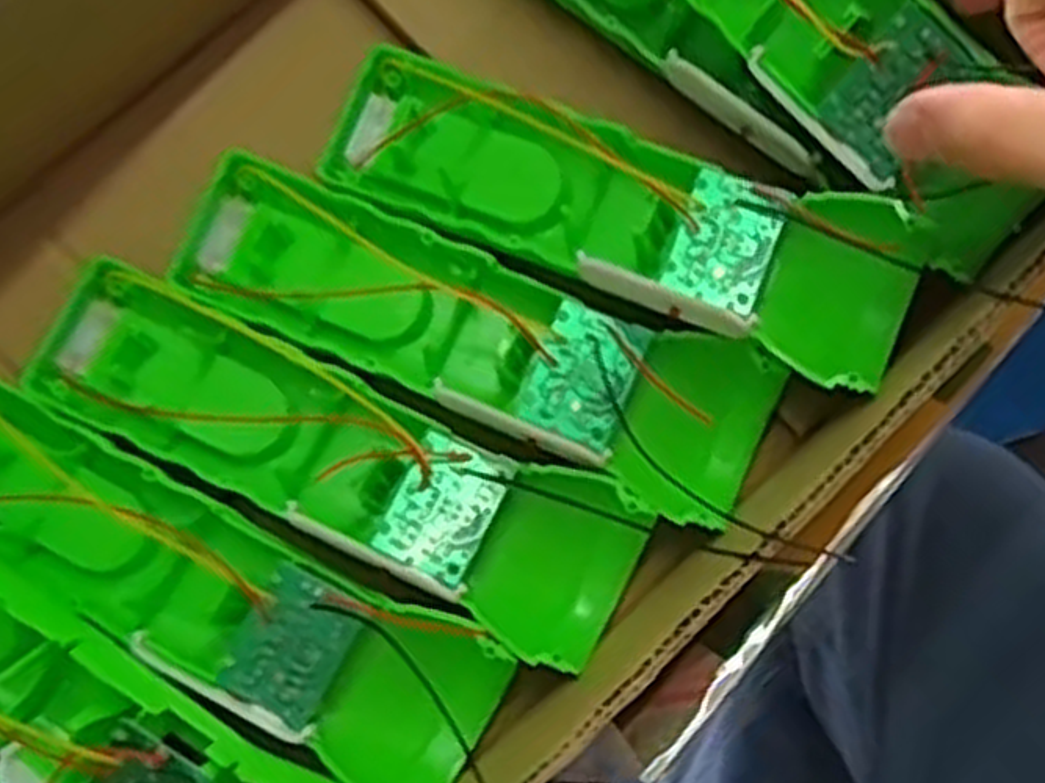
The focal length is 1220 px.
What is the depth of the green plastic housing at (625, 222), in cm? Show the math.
Endpoints: (340, 119), (910, 309)
True size ~ 16.2 cm
Apparent size = sqrt((910 - 340)**2 + (309 - 119)**2) = 601 px
Depth = focal length * true size / apparent size = 1220 * 16.2 / 601 = 32.9 cm
